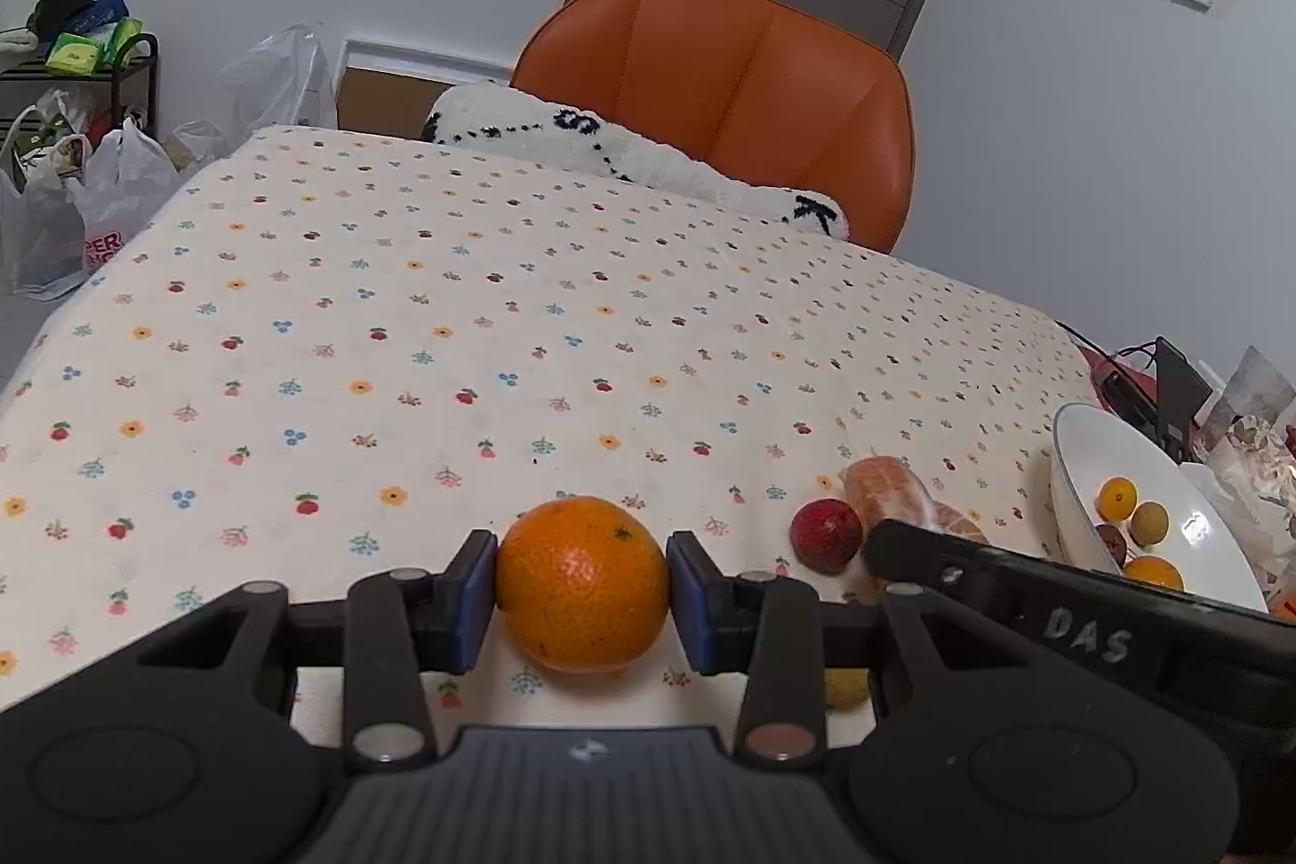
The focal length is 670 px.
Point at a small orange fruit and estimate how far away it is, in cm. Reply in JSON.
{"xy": [580, 567], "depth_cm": 13.2}
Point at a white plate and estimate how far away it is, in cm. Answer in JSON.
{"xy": [1098, 446], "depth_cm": 30.9}
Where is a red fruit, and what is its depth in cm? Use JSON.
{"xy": [824, 531], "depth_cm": 20.9}
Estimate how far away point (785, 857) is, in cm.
4.4
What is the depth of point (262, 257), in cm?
26.3
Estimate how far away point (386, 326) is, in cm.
25.1
